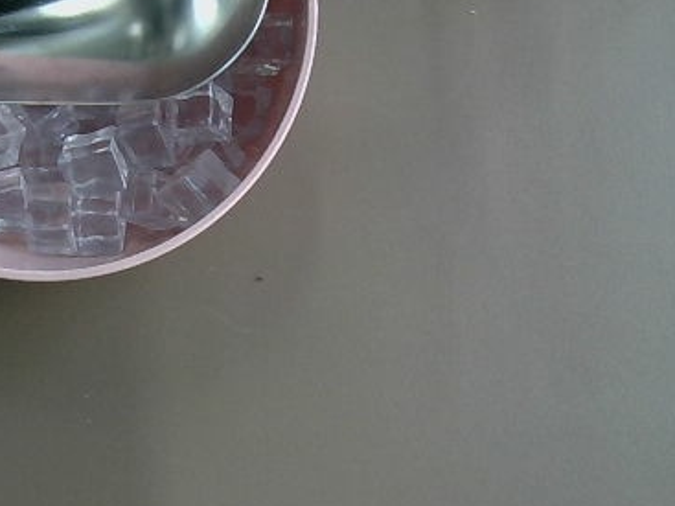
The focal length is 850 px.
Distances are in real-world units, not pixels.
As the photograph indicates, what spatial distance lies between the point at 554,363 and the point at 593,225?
6.9cm

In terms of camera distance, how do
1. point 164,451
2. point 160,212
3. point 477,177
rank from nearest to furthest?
point 160,212 → point 164,451 → point 477,177

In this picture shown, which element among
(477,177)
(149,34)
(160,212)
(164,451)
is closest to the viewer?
(149,34)

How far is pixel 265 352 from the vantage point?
40.3 centimetres

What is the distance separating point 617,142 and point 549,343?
0.103 metres

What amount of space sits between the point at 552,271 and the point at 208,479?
19.2 centimetres

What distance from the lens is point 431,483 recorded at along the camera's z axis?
0.402m

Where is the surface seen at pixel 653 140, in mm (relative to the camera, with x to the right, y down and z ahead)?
(152, -53, 433)

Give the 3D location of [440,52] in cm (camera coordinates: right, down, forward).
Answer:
(4.9, -9.7, 42.9)

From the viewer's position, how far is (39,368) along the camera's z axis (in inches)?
15.47

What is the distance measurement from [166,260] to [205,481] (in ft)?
0.352

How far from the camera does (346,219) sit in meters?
0.415

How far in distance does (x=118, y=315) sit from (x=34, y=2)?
0.150m

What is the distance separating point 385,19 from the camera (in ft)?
1.408

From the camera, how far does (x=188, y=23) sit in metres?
0.313

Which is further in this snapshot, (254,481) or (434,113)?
(434,113)

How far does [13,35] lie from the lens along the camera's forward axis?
318 mm

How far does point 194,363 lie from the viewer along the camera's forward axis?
1.311 ft

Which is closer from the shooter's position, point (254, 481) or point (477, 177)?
point (254, 481)

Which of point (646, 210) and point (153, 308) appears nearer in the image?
point (153, 308)

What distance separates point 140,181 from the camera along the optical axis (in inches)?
13.89

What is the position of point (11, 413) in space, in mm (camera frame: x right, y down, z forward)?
(-155, 76, 389)

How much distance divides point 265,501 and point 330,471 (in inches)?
1.32
